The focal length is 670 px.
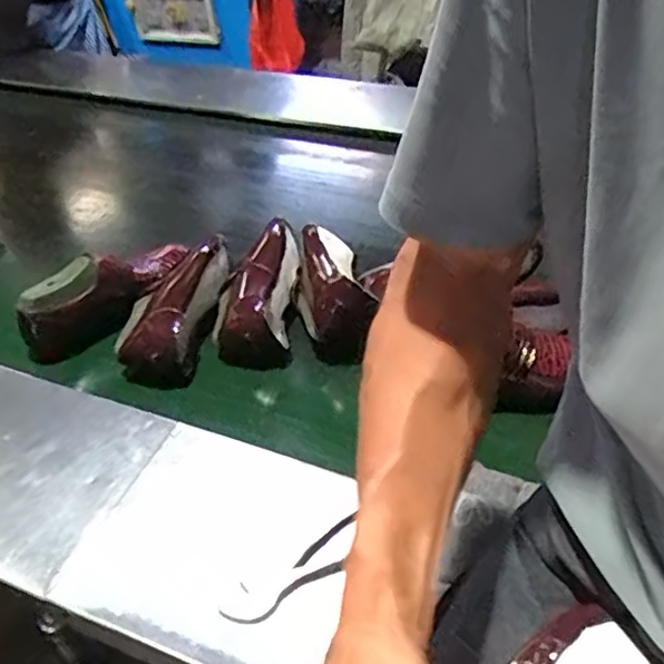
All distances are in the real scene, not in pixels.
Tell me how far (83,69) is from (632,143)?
2.03 meters

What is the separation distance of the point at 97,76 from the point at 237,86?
0.76 metres

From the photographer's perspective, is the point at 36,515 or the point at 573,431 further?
the point at 36,515

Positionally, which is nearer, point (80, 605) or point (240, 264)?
point (80, 605)

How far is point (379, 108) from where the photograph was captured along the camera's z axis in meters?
1.72

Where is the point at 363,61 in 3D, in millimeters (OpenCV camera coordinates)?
(87, -742, 1847)

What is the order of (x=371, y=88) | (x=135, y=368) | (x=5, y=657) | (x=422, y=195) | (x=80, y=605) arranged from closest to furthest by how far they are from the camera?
(x=422, y=195)
(x=80, y=605)
(x=135, y=368)
(x=5, y=657)
(x=371, y=88)

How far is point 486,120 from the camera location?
33.2cm

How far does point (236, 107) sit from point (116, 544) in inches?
44.32

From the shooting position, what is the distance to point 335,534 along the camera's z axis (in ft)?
2.08

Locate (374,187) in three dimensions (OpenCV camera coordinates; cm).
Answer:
(7.8, -26.4, 122.8)

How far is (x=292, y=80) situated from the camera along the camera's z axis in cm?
162.6

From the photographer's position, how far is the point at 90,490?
2.302 feet

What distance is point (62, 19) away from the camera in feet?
6.23

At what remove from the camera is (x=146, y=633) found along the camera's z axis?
57.9 cm

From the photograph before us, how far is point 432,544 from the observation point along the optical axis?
351mm

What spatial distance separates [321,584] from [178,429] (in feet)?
0.80

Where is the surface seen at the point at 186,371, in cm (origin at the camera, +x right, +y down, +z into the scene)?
(-18.7, 5.1, 86.6)

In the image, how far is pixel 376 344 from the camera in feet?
1.39

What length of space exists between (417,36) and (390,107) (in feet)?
0.59

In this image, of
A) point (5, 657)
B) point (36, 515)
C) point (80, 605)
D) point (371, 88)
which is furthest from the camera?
point (371, 88)

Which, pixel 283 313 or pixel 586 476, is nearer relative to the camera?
pixel 586 476

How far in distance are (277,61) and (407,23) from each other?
1.03 meters
